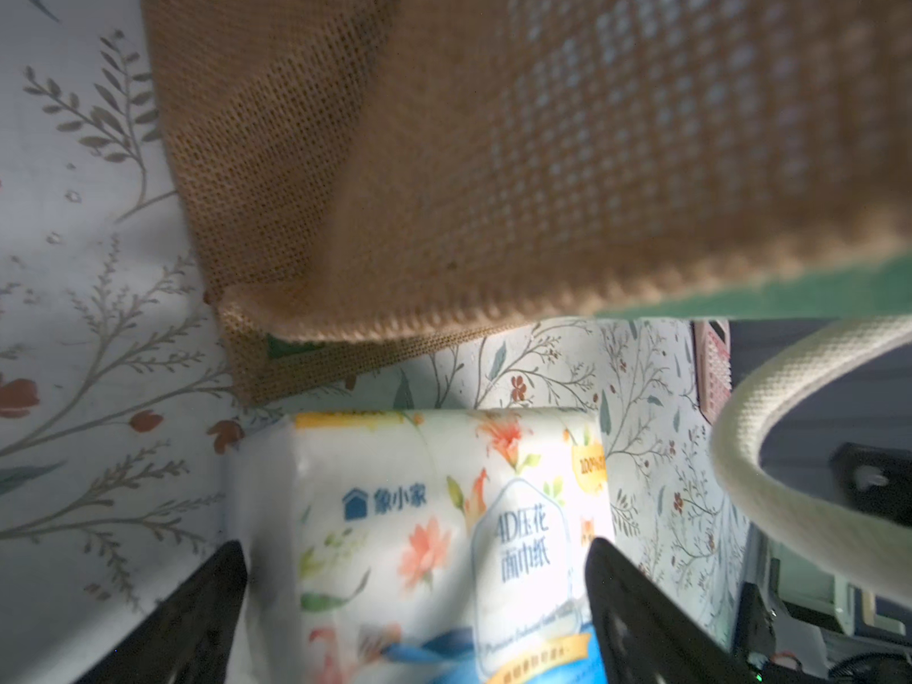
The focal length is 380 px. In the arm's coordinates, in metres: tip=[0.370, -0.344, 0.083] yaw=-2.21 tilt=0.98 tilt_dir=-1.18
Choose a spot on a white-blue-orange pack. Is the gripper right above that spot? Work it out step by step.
White-blue-orange pack: pixel (419, 533)
Spot straight below the gripper: (414, 558)
Gap right in the image ≈ -0.003 m
Gap up in the image ≈ 0.006 m
Image right, in the arm's axes = (cos(yaw), sin(yaw)) = (cos(-2.21), sin(-2.21)) = (-0.597, -0.803)
Image up, in the arm's axes = (-sin(yaw), cos(yaw)) = (0.803, -0.597)
Move = gap right * image right + gap up * image up = -0.003 * (-0.597, -0.803) + 0.006 * (0.803, -0.597) = (0.007, -0.001) m
Goal = tip + move = (0.370, -0.344) + (0.007, -0.001) = (0.377, -0.345) m
Distance to move = sqrt(0.007^2 + (-0.001)^2) = 0.007 m
Lined up (within 0.02 m)? 0.007 < 0.02, so yes
